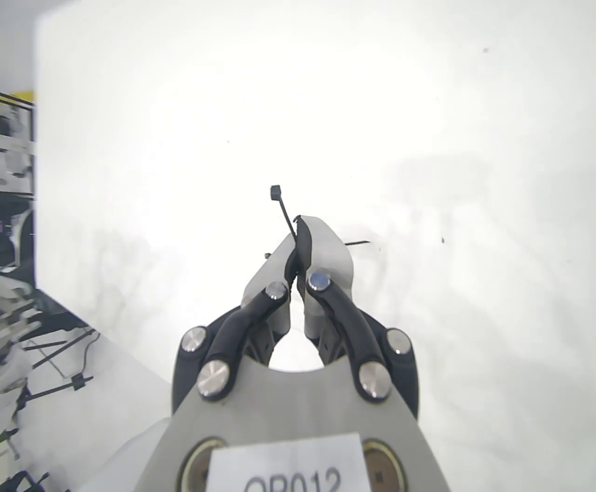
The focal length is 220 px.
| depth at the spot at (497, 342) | 0.159 meters |
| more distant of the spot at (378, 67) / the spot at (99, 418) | the spot at (99, 418) |
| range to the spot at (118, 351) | 1.675 meters |
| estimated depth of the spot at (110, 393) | 1.804 meters |
